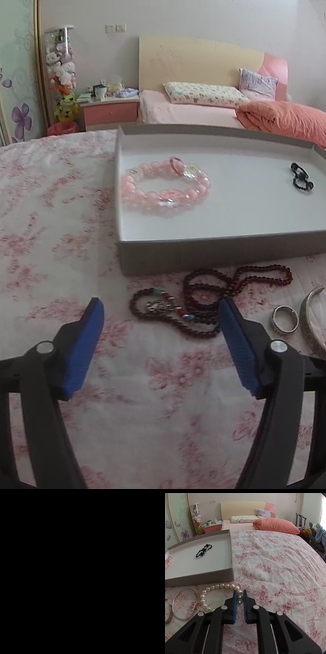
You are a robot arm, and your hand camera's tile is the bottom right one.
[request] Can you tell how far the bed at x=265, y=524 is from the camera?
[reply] 85.2cm
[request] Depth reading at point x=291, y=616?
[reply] 10.0cm
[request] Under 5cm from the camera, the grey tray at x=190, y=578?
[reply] nope
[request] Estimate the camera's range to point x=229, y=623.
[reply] 6.4cm
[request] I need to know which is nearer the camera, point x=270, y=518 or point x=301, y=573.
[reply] point x=301, y=573
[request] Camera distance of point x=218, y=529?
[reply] 154.9cm
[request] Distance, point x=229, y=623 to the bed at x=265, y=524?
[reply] 110.3cm
